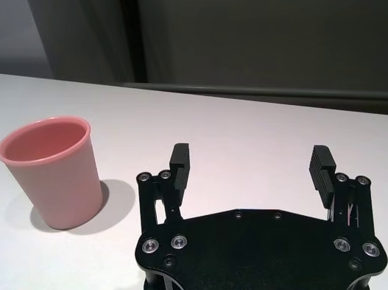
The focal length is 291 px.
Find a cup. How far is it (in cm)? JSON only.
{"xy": [55, 169], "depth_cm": 21.8}
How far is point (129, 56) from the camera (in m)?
0.97
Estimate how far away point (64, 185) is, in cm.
22.9
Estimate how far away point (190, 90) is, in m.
0.79
